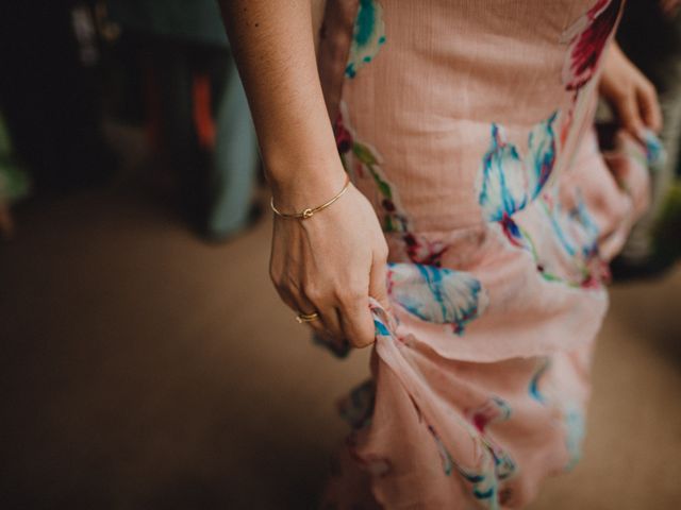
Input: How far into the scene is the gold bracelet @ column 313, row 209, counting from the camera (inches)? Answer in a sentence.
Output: The gold bracelet @ column 313, row 209 lies at roughly 16.2 inches from the camera.
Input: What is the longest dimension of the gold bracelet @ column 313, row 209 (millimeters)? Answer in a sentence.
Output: The real-world length of the gold bracelet @ column 313, row 209 comes to approximately 58 millimeters.
